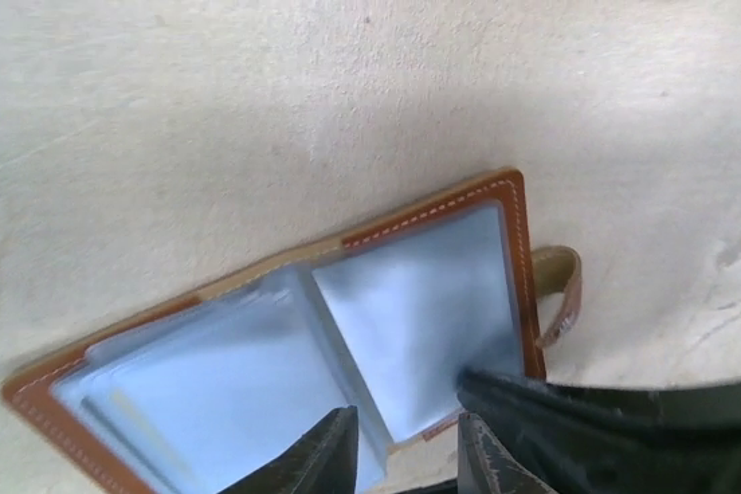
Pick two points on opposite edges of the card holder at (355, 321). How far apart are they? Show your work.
Physical size: about 17.9 cm
Edge pixels: (88, 472), (578, 260)
Size in the image = sqrt((578 - 88)^2 + (472 - 260)^2) = 534 px
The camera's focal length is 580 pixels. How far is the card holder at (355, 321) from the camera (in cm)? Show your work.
Distance from the camera = focal length * physical size / size in the image = 580 * 17.9 / 534 = 19.4 cm
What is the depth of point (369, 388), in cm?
20.0
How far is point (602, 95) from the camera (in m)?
0.182
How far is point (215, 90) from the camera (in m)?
0.138
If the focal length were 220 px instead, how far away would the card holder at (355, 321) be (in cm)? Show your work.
Distance from the camera = focal length * physical size / size in the image = 220 * 17.9 / 534 = 7.4 cm
